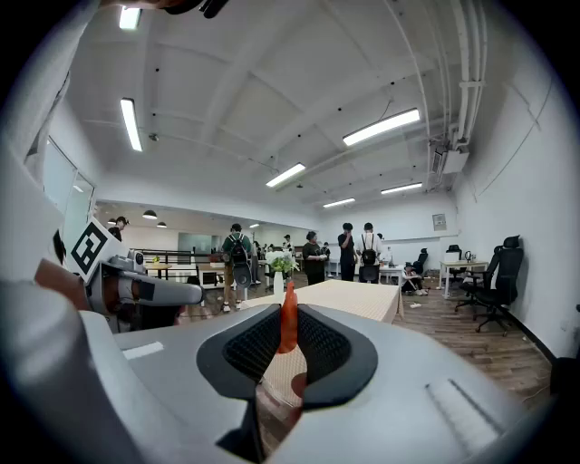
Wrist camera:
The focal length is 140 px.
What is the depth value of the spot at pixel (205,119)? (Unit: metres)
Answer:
2.10 metres
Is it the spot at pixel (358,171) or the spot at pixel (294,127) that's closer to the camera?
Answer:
The spot at pixel (294,127)
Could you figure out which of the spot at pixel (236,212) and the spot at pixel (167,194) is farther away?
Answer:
The spot at pixel (236,212)
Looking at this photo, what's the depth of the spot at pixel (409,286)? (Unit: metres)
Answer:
2.55 metres
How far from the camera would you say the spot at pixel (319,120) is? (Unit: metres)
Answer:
2.27 metres
